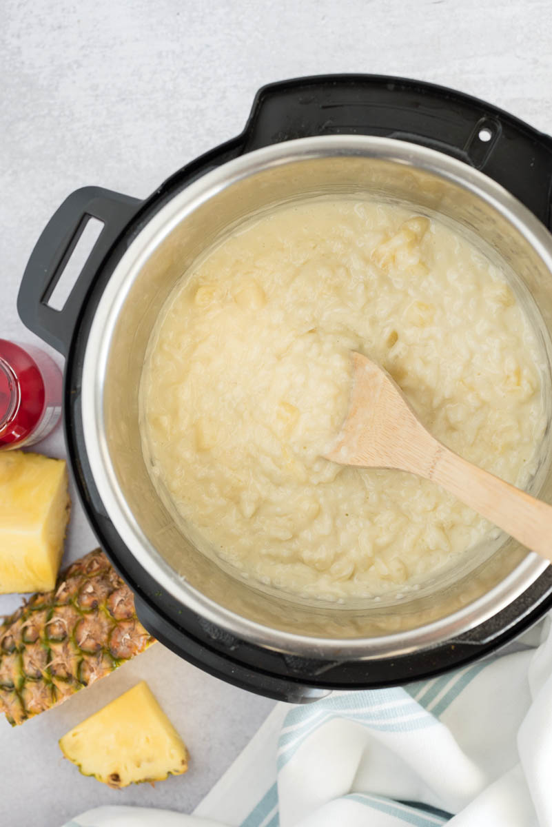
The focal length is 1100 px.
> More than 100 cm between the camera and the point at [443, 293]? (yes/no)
No
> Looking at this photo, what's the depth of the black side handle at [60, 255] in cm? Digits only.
52.9
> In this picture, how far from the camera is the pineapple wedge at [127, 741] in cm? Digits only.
64.2
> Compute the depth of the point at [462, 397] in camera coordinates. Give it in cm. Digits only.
54.0
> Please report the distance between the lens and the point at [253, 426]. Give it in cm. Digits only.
54.6
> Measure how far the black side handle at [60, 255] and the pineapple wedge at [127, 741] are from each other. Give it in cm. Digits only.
29.2
